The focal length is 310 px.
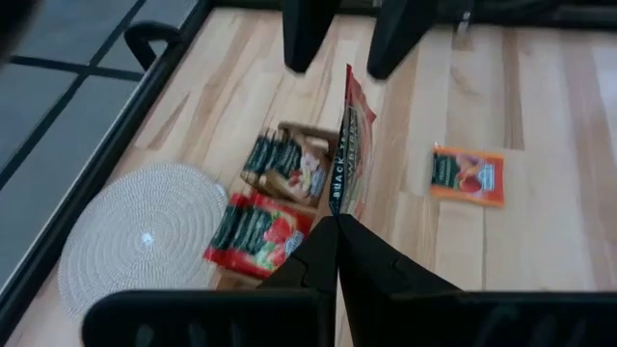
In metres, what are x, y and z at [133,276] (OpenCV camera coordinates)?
(-0.185, 0.105, 0.325)

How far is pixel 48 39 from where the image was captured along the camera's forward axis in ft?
6.893

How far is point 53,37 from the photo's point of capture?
82.98 inches

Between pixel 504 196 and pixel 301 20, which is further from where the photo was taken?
pixel 504 196

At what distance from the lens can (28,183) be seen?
1515mm

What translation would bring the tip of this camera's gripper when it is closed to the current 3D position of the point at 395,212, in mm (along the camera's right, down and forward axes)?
(82, 20, 226)

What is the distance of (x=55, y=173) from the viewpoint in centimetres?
152.5

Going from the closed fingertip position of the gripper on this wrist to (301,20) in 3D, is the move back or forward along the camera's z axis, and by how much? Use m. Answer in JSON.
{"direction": "forward", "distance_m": 0.022}

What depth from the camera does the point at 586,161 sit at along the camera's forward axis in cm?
33.9

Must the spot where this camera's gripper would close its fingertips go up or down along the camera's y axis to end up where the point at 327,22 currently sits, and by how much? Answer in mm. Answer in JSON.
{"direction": "up", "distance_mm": 91}

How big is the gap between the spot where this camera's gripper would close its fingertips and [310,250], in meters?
0.033

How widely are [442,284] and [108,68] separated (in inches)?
90.29

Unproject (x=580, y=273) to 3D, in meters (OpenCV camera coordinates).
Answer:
(0.252, 0.090, 0.288)

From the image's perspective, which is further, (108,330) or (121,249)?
(121,249)

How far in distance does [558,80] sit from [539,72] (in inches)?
0.94

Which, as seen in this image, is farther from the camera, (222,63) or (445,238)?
(222,63)

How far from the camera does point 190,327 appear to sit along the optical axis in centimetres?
3.6

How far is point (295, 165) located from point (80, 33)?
255.3 centimetres

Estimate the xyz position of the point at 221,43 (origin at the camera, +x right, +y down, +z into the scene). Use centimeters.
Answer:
(-14.3, -21.4, 50.2)

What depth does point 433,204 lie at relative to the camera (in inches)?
13.19

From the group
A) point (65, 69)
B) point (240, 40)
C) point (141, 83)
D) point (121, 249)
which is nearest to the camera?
point (121, 249)

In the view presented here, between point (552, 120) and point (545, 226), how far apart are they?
0.139 m

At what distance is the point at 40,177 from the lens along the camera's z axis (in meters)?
1.523

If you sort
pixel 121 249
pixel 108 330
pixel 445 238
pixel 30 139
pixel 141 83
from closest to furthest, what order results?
pixel 108 330
pixel 445 238
pixel 121 249
pixel 141 83
pixel 30 139

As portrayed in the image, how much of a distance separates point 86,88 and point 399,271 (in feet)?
7.395

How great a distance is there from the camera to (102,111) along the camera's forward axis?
169.7cm
